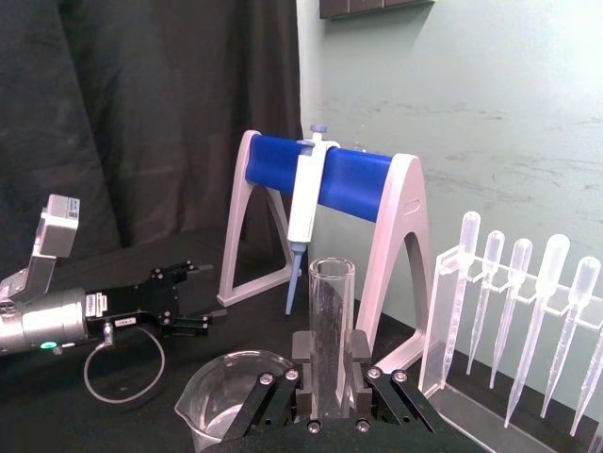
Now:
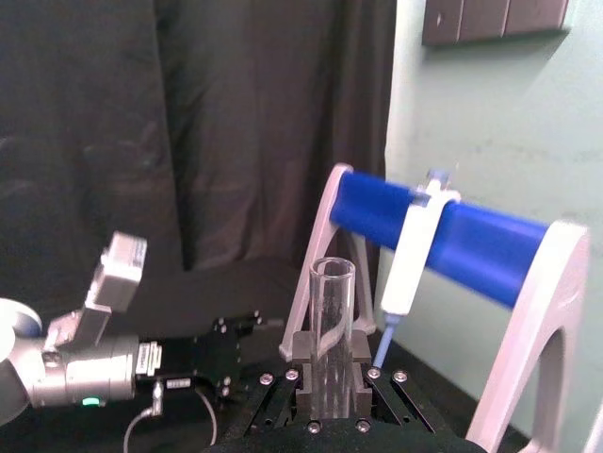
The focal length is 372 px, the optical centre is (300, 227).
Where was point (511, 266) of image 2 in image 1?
[375, 192]
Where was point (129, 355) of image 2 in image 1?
[78, 303]
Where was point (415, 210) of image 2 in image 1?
[304, 158]
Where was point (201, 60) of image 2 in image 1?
[110, 42]
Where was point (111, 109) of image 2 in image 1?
[23, 94]
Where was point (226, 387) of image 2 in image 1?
[167, 318]
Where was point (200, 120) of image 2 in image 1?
[118, 100]
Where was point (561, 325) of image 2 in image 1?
[410, 230]
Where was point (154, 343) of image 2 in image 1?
[99, 293]
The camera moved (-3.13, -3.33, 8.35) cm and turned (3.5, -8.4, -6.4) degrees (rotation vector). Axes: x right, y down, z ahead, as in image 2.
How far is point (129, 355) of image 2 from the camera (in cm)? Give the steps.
Same point in image 1: (78, 303)
Lens distortion: small
Corrected for the turn = (78, 303) rotated by (-3.5, 8.4, 6.4) degrees = (137, 300)
Disparity in y = 300 − 355 = -55 px
Pixels from centre = 300 − 227 = 73 px
Depth = (focal length × move down − pixels from centre × move ahead) / disparity = (372 × (-3.33) − 73 × 8.35) / (-55) = (-1238.76 − 609.55) / (-55) = -1848.31 / (-55) = 33.6 cm
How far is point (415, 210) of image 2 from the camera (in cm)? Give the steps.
Same point in image 1: (304, 158)
Lens distortion: small
Corrected for the turn = (304, 158) rotated by (-3.5, 8.4, 6.4) degrees = (365, 184)
Disparity in x = 365 − 415 = -50 px
Pixels from centre = 365 − 300 = 65 px
Depth = (focal length × move right − pixels from centre × move ahead) / disparity = (372 × (-3.13) − 65 × 8.35) / (-50) = (-1164.36 − 542.75) / (-50) = -1707.11 / (-50) = 34.1 cm
